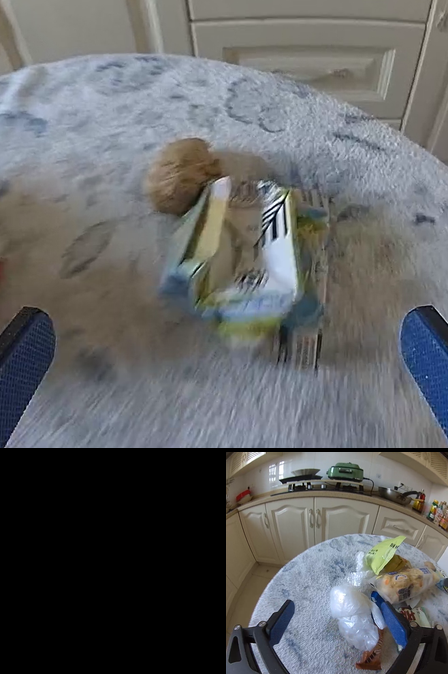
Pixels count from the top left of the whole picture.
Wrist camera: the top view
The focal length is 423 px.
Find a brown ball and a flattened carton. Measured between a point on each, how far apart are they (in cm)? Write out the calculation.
Brown ball: pixel (180, 177), depth ≈ 17.7 cm
Flattened carton: pixel (241, 258), depth ≈ 15.1 cm
Offset in the image plane ≈ 3.9 cm
Depth offset = 17.7 - 15.1 = 2.6 cm
Straight-line distance = √(offset in the image plane² + depth offset²) = √(3.9² + 2.6²) = 4.7 cm
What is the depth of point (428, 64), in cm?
68.3
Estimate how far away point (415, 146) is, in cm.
20.8
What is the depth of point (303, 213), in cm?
17.1
